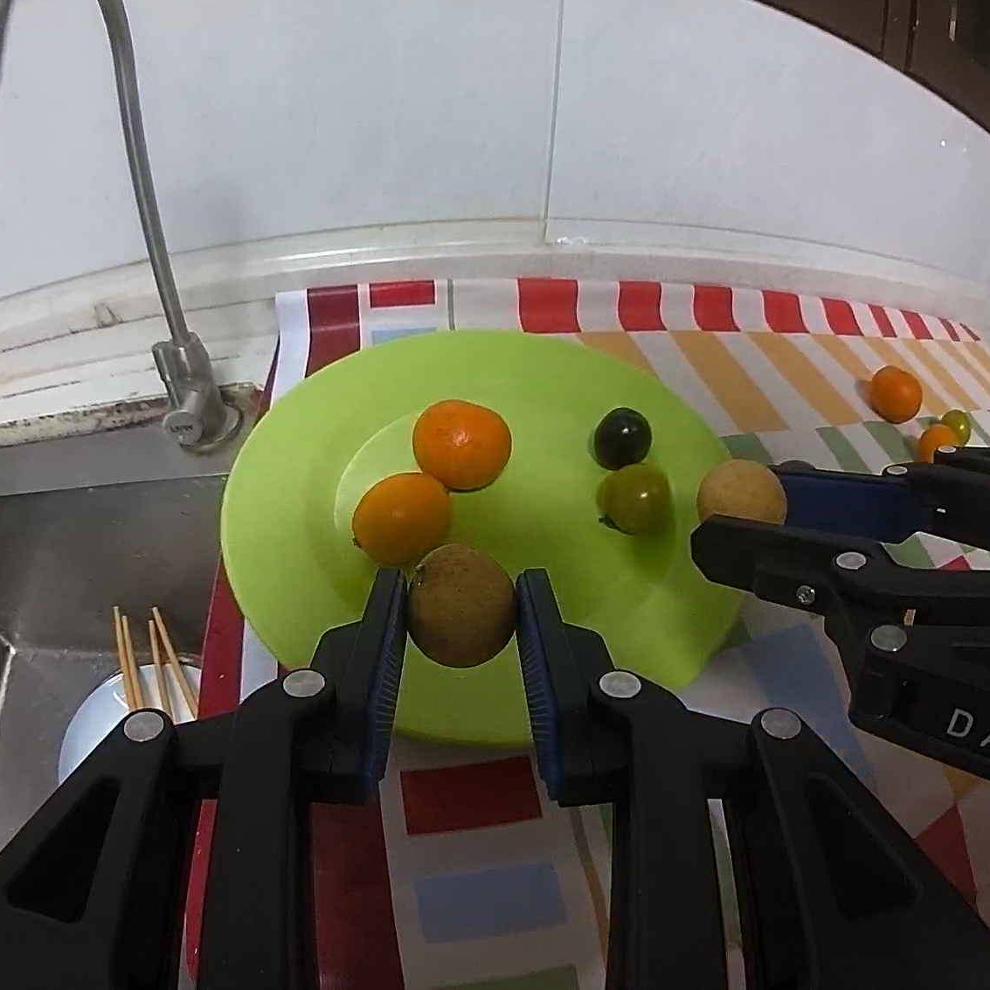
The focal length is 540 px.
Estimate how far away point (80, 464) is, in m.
0.267
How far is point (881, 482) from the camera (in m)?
0.112
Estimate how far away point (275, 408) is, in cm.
24.5
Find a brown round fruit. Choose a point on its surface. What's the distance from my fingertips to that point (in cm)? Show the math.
Where the fingertips would meet: at (459, 587), depth ≈ 13.1 cm
Brown round fruit: at (461, 603), depth ≈ 10.9 cm
Ahead = object depth - fingertip depth = 10.9 - 13.1 = -2.2 cm
Right of the fingertips ≈ 0.1 cm
Down from the fingertips ≈ -0.2 cm
Distance = √(ahead² + right² + down²) = √((-2.2)² + 0.1² + (-0.2)²) = 2.2 cm
